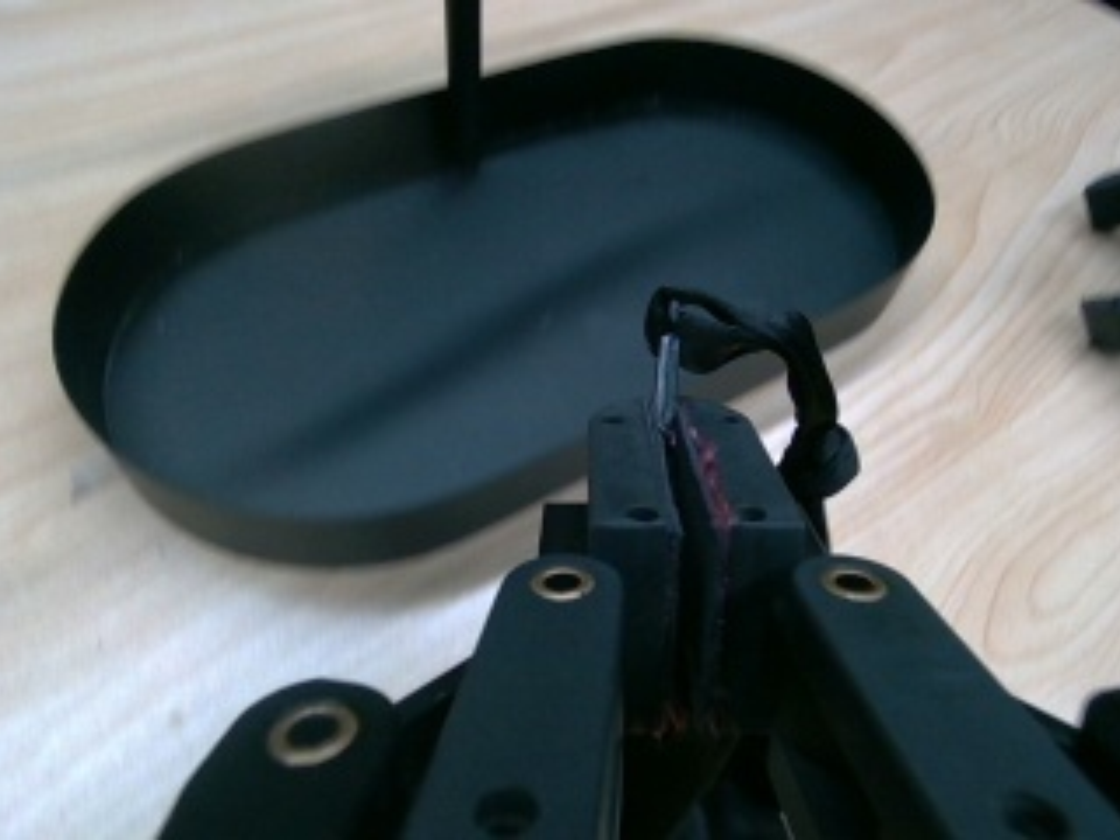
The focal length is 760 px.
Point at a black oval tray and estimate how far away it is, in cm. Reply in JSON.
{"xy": [348, 341], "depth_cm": 24.2}
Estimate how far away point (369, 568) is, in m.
0.202
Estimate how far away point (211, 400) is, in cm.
22.4
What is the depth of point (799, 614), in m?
0.070
